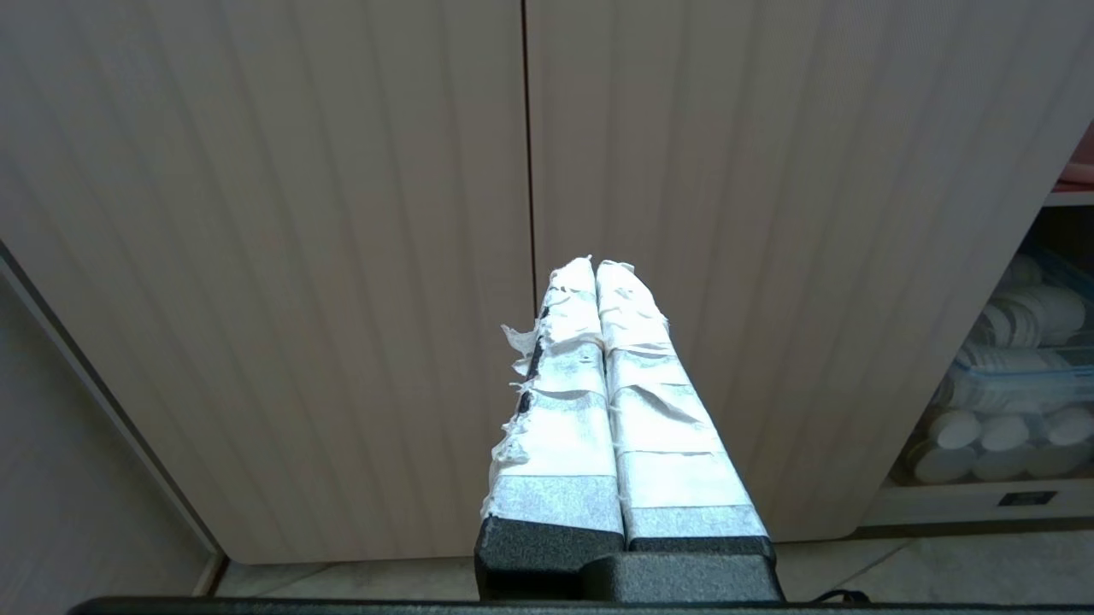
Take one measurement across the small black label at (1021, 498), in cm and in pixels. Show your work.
True size ≈ 6.9 cm
Edges: (1001, 499), (1052, 497)
Apparent size = √((1052 - 1001)² + (499 - 497)²) = 51 px
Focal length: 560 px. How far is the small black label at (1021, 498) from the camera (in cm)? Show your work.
Distance from the camera = focal length × true size / apparent size = 560 × 6.9 / 51 = 75.8 cm
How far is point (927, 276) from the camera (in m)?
0.488
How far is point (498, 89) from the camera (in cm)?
37.4
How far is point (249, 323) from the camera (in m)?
0.493
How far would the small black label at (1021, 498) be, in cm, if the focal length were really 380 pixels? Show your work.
Distance from the camera = focal length × true size / apparent size = 380 × 6.9 / 51 = 51.4 cm
